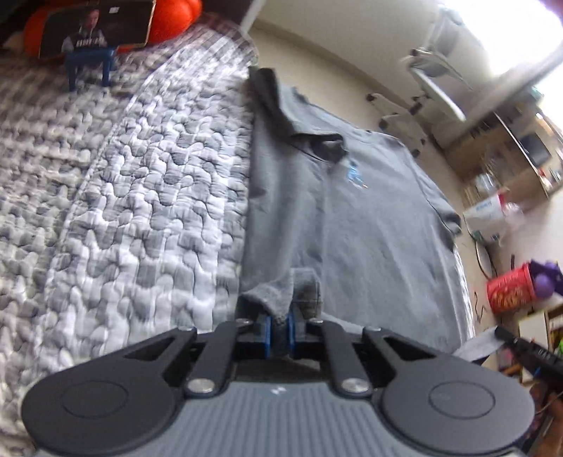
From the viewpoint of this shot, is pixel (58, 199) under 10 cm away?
no
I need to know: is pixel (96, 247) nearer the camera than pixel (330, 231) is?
yes
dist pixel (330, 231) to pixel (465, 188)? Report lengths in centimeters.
Somewhere around 200.3 cm.
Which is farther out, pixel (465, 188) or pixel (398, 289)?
Pixel (465, 188) is the more distant one.
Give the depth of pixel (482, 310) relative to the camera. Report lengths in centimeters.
About 114.9 cm from the camera.
